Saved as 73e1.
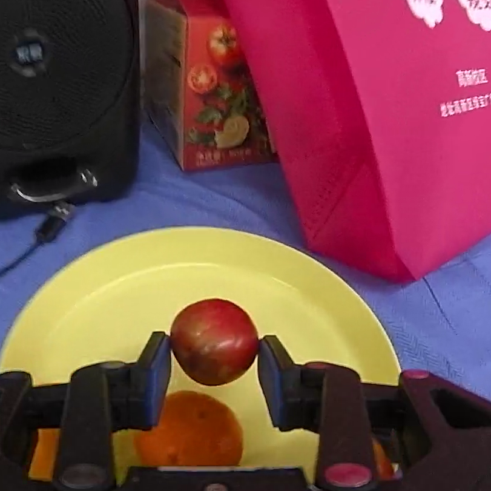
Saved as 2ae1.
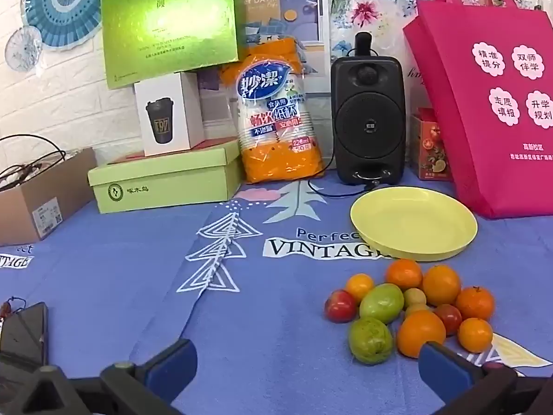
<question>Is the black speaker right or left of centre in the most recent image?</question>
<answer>right</answer>
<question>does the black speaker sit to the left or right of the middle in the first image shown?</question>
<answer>left</answer>
